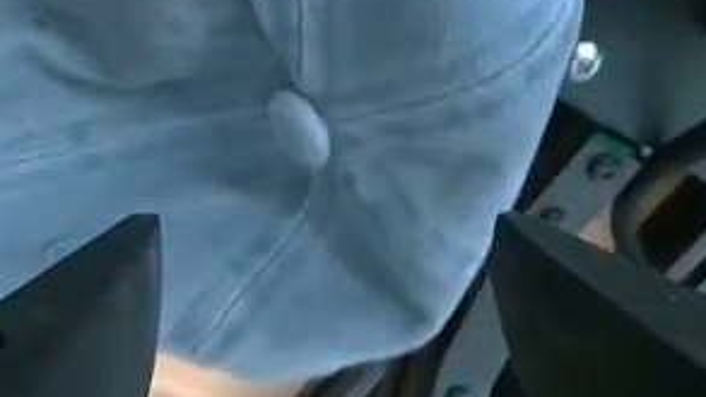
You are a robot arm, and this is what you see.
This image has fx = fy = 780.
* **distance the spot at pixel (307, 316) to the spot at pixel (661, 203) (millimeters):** 112
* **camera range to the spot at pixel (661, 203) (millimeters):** 219
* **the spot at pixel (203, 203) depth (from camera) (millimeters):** 162
